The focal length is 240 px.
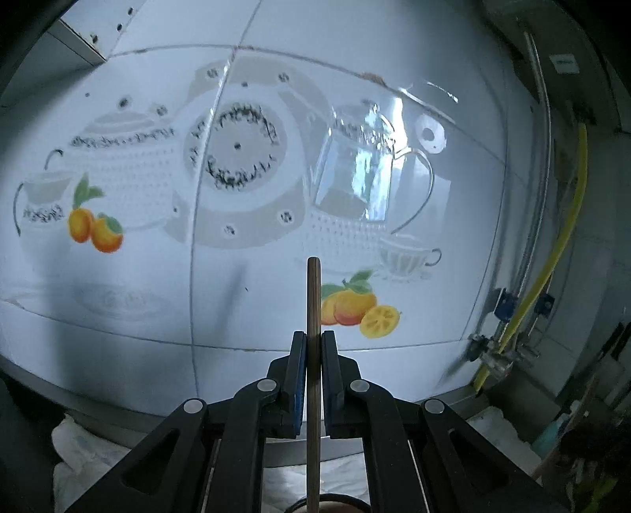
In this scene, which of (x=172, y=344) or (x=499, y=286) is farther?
(x=499, y=286)

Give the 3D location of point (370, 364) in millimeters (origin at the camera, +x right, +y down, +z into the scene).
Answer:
(60, 100, 252)

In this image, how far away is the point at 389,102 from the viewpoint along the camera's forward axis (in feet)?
0.55

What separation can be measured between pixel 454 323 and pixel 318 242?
0.713 feet

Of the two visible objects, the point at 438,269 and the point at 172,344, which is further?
the point at 438,269

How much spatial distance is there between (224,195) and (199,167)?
1.12 inches

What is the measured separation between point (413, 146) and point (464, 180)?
7.9 cm

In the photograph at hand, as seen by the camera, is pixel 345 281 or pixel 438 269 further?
pixel 438 269

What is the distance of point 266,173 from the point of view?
16.1 cm

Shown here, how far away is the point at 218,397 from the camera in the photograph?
0.21 metres

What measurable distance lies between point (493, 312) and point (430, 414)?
337mm

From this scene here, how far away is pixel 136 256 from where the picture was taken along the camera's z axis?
150mm

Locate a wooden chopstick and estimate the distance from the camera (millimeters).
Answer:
[313, 299], 124 millimeters

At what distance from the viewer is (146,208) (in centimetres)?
14.2

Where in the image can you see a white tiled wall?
(157, 47)

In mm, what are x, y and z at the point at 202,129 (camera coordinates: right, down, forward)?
(-80, -102, 137)

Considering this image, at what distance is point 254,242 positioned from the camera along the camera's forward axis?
6.91 inches

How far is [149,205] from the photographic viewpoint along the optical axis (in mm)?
142

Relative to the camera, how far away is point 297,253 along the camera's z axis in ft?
0.62
